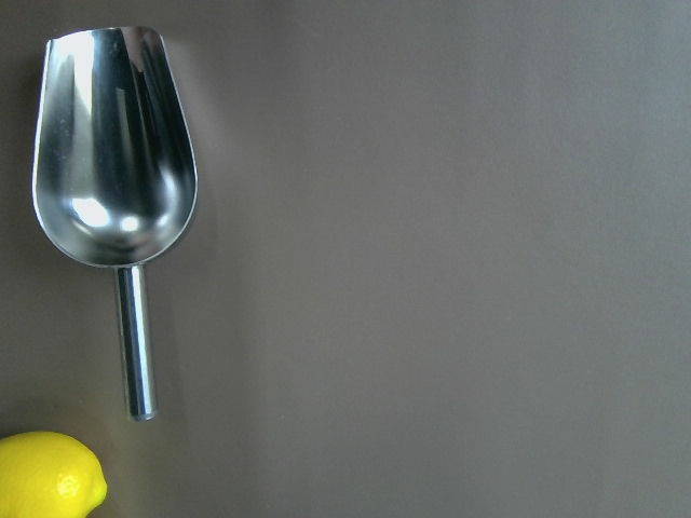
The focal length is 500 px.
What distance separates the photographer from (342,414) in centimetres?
36.9

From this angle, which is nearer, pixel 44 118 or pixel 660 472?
pixel 44 118

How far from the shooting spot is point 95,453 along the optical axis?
0.373m

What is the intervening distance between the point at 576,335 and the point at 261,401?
23.2 centimetres

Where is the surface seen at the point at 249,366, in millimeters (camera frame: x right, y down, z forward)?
(-70, 79, 360)

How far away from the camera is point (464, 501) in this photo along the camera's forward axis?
385 mm

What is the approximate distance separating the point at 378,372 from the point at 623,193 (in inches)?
8.21

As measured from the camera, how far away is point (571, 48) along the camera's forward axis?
0.316 metres

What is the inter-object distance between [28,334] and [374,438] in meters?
0.260

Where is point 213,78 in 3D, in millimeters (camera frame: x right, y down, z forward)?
(-85, -115, 319)

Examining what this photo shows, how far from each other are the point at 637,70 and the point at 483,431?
269mm

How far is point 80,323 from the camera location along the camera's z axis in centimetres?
35.2

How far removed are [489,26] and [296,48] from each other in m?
0.122

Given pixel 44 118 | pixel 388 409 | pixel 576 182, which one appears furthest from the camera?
pixel 388 409

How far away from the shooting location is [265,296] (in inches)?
13.75

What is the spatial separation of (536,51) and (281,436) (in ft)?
1.046

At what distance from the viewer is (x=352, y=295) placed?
0.350 metres

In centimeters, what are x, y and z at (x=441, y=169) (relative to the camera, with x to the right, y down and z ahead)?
(6.3, -5.8, 33.2)

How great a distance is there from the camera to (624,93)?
0.322 meters

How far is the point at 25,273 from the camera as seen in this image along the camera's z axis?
0.345 m

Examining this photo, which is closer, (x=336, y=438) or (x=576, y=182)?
(x=576, y=182)

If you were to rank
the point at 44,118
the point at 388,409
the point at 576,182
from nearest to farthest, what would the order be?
the point at 44,118, the point at 576,182, the point at 388,409

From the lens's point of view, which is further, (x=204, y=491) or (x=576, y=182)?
(x=204, y=491)
